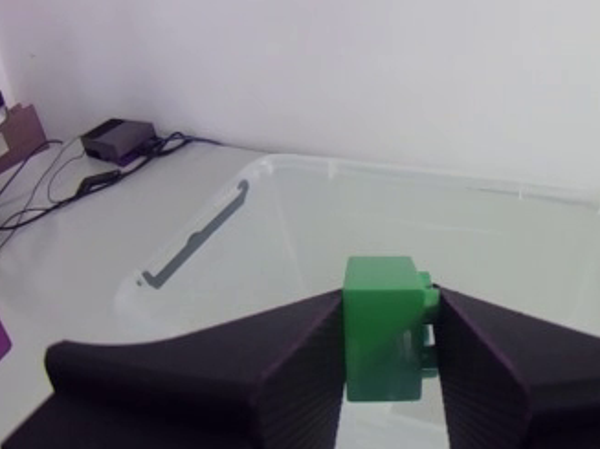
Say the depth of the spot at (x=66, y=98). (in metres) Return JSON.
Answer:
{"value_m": 1.334}
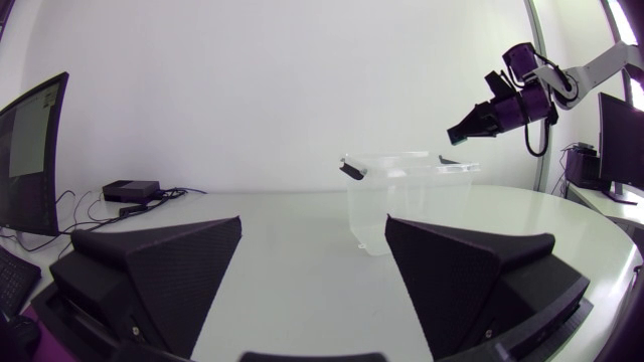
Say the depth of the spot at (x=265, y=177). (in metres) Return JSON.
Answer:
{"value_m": 0.807}
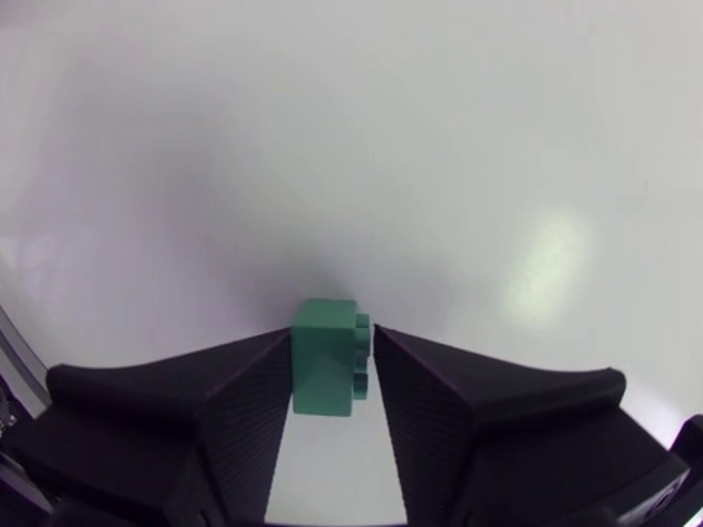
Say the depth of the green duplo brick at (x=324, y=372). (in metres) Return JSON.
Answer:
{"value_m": 0.096}
